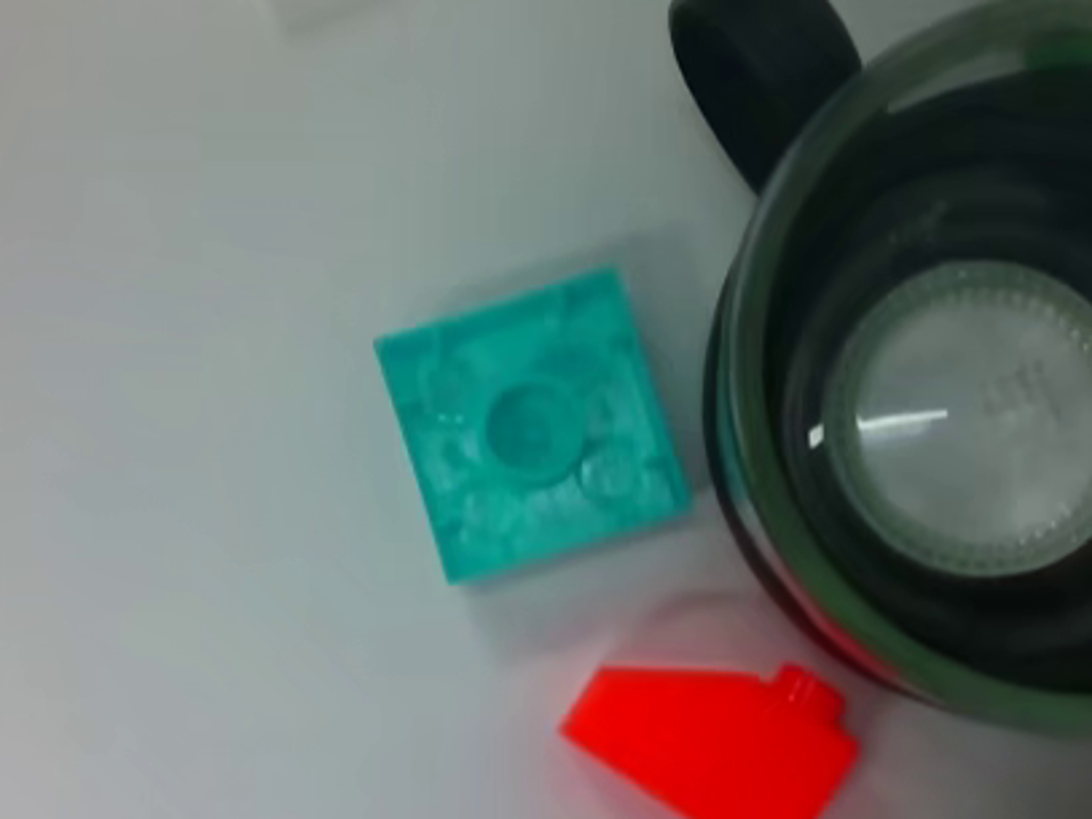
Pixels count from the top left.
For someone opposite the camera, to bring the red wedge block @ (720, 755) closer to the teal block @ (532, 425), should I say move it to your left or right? Right.
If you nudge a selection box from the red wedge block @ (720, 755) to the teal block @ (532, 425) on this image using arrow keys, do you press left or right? Left.
